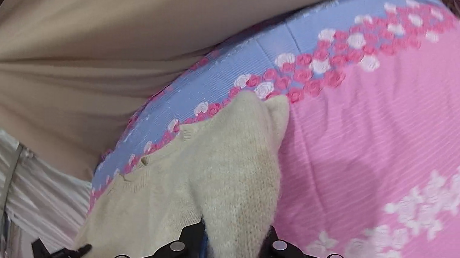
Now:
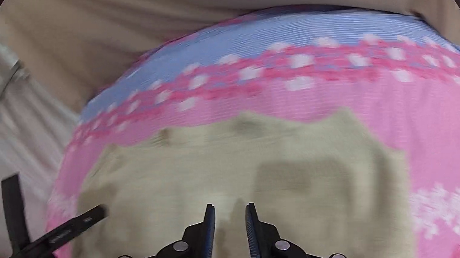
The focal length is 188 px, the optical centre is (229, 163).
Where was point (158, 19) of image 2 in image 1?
[134, 80]
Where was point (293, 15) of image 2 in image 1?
[250, 39]
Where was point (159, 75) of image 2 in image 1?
[149, 136]
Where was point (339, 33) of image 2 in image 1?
[296, 43]
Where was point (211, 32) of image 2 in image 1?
[184, 79]
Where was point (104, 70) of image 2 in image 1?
[102, 137]
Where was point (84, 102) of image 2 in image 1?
[93, 170]
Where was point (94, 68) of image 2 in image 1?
[93, 137]
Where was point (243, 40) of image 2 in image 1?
[210, 83]
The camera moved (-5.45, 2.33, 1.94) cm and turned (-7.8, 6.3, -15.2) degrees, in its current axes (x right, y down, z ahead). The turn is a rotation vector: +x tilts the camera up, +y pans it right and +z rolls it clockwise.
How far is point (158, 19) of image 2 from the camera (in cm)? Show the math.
Same point in image 1: (134, 80)
Lens distortion: too large to triangulate
Depth by eye: about 39.9 cm
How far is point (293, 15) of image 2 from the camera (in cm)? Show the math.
Same point in image 1: (250, 39)
Lens distortion: too large to triangulate
Depth by eye: about 31.5 cm
